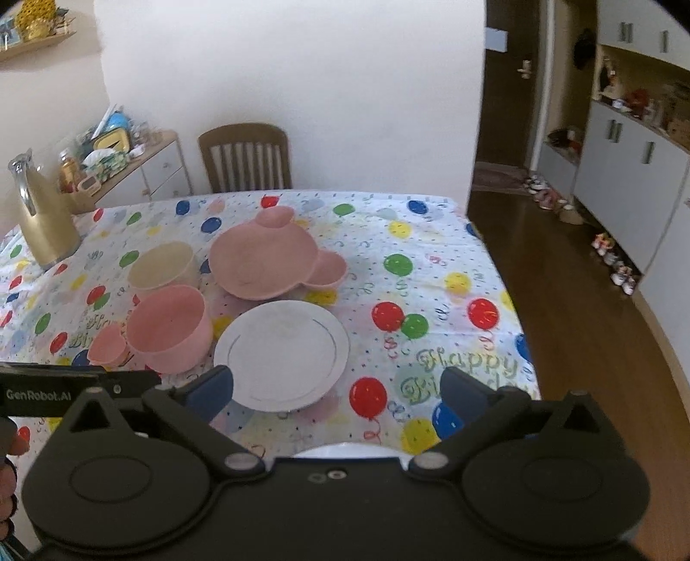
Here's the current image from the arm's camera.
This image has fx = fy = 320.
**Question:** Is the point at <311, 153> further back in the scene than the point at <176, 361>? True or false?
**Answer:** True.

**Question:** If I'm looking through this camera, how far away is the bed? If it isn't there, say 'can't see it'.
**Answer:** can't see it

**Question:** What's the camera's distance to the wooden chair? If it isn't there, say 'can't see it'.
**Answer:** 124.0cm or so.

